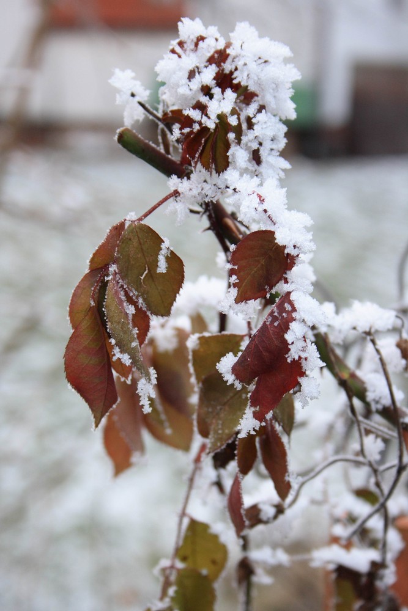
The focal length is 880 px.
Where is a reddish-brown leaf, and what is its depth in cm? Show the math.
Location: (269, 360)
Edges: (259, 420), (281, 297)
Size in the image = √((281 − 259)² + (420 − 297)²) = 125 px
Real size ≈ 4.1 cm
Distance = focal length × real size ÷ size in the image = 880 × 4.1 ÷ 125 = 28.9 cm
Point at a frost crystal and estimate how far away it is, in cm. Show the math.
Location: (129, 95)
Edges: (122, 70), (136, 120)
Size in the image = √((136 − 122)² + (120 − 70)²) = 52 px
Real size ≈ 1.9 cm
Distance = focal length × real size ÷ size in the image = 880 × 1.9 ÷ 52 = 32.2 cm
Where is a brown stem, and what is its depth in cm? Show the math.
Location: (180, 523)
Edges: (161, 600), (203, 443)
Size in the image = √((203 − 161)² + (600 − 443)²) = 163 px
Real size ≈ 7.0 cm
Distance = focal length × real size ÷ size in the image = 880 × 7.0 ÷ 163 = 37.8 cm
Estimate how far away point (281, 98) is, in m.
0.312
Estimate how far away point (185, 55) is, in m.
0.310
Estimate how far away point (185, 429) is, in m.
0.396
